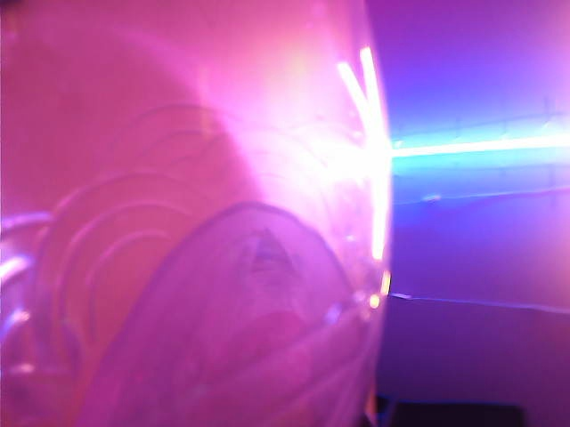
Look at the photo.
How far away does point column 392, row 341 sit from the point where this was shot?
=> 1.76 m.
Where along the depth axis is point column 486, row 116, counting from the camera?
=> 1.60 m.
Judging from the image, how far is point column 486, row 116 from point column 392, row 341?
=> 1.01 m.
